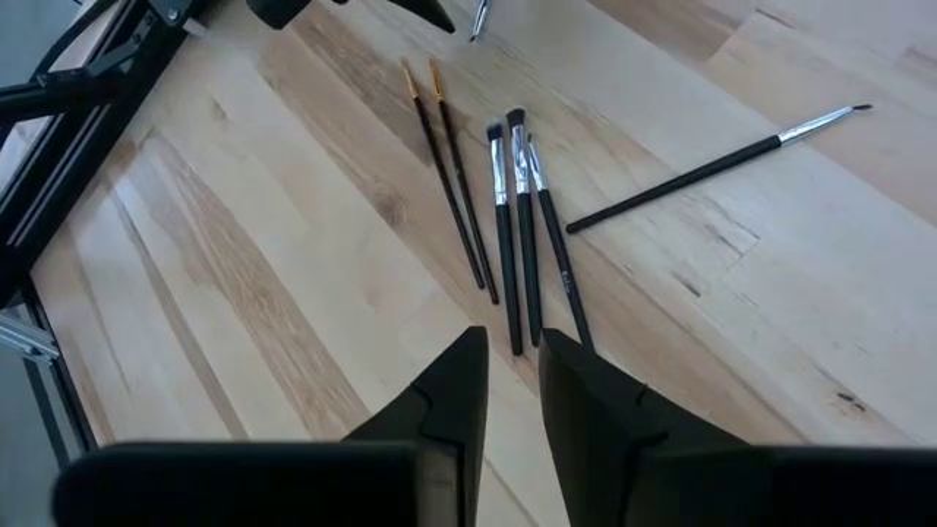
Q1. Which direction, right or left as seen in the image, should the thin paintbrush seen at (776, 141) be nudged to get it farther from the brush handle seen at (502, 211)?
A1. right

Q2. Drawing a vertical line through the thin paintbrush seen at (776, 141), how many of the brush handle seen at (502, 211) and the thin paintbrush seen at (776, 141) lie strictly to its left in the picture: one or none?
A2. one

